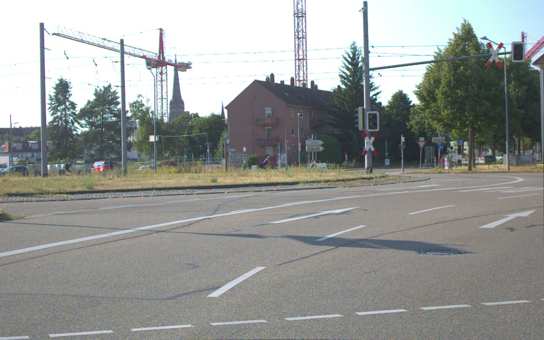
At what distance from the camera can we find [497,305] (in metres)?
9.63

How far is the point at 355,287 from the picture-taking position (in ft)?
35.9

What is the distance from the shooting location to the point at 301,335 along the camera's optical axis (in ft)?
26.6

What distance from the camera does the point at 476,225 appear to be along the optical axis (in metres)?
18.9

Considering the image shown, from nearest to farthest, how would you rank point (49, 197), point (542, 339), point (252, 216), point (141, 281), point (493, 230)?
point (542, 339) < point (141, 281) < point (493, 230) < point (252, 216) < point (49, 197)

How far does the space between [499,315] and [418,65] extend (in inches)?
1566

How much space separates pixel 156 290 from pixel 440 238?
7.34 metres

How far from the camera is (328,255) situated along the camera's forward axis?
560 inches

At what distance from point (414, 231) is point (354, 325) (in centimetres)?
950

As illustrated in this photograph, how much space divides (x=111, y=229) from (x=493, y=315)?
11.3 m

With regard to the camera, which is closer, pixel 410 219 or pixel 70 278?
pixel 70 278

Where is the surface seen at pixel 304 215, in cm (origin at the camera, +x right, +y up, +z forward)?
(79, -111, 2229)

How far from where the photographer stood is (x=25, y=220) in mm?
21256

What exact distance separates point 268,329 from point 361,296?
2.09 metres

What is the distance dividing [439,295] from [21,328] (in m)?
4.34

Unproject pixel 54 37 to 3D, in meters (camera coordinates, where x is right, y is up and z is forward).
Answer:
(-11.89, 7.09, 53.50)

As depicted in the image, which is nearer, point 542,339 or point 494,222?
point 542,339

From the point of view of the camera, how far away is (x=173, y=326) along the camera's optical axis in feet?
28.0

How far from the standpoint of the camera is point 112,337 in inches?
317

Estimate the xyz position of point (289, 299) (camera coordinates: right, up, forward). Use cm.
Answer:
(21, -137, 1007)

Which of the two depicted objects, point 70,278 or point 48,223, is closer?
point 70,278

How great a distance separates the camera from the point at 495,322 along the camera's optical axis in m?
8.78

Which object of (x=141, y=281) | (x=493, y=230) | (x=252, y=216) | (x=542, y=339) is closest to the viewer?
(x=542, y=339)
